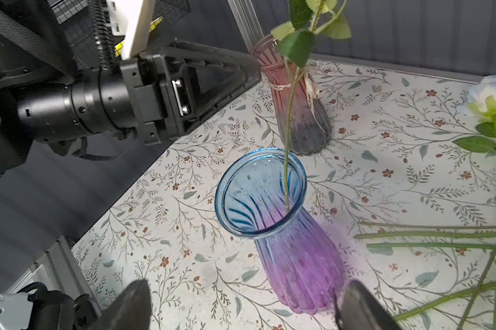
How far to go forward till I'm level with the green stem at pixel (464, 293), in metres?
Close to 0.167 metres.
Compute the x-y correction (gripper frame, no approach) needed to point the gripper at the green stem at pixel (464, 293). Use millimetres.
Shift 258 millimetres right and 236 millimetres down.
